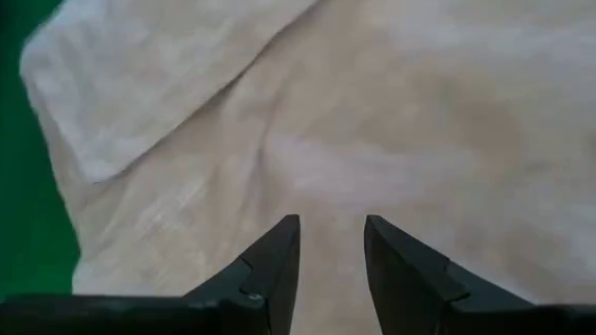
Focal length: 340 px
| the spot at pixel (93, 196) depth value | 225 millimeters |
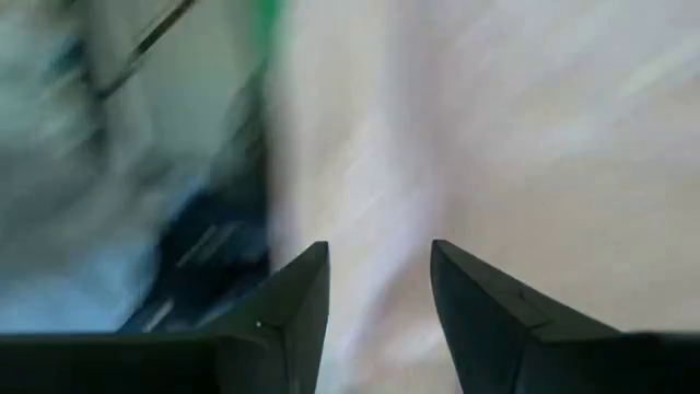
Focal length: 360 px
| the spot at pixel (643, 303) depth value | 200 millimeters |
